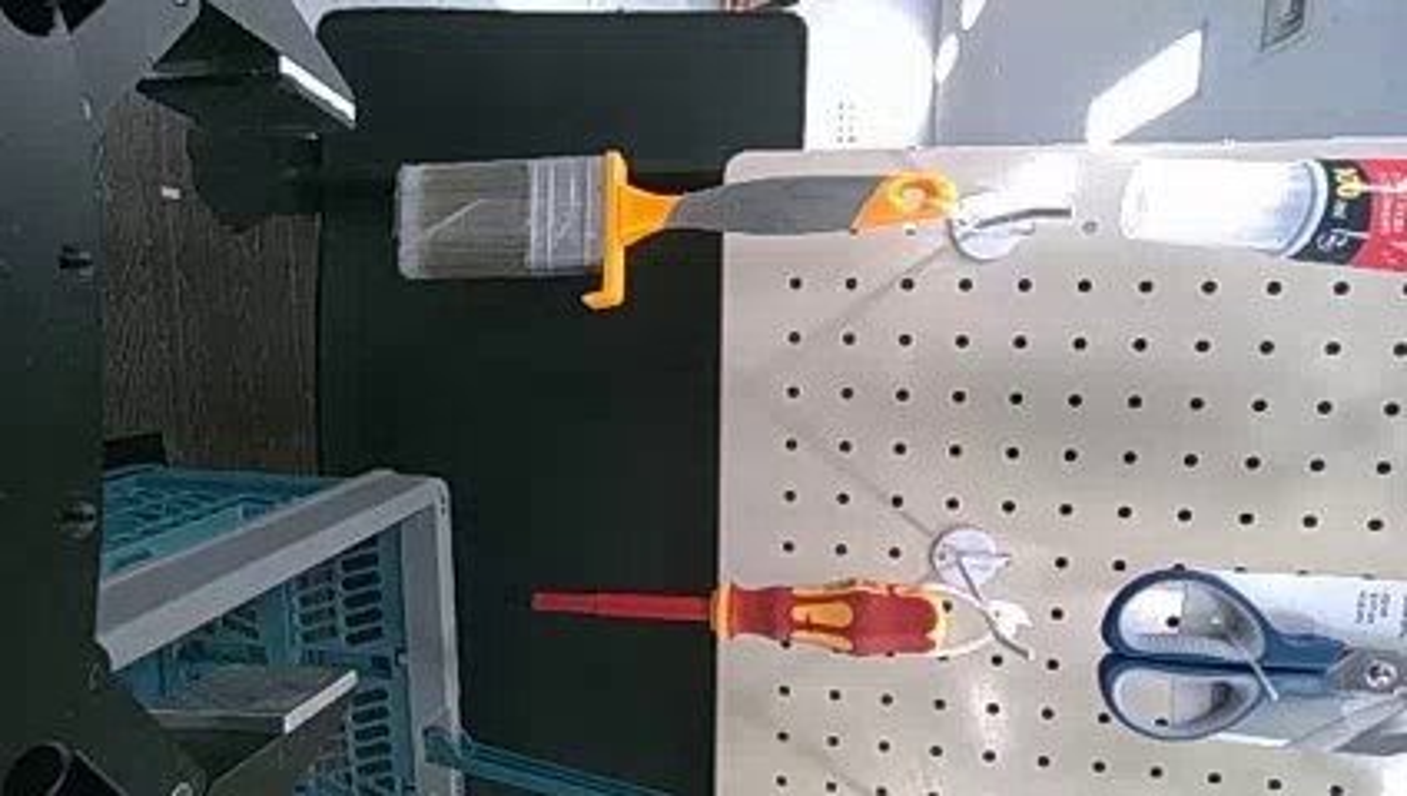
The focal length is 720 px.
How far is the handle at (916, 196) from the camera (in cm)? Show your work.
True size: about 3.7 cm
Opposite edges: (867, 204), (958, 190)
Size in the image = sqrt((958 - 867)^2 + (204 - 190)^2) = 92 px
Distance from the camera = focal length * true size / size in the image = 720 * 3.7 / 92 = 29.0 cm
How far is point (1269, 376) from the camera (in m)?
0.35
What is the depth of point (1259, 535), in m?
0.36
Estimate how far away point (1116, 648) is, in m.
0.29
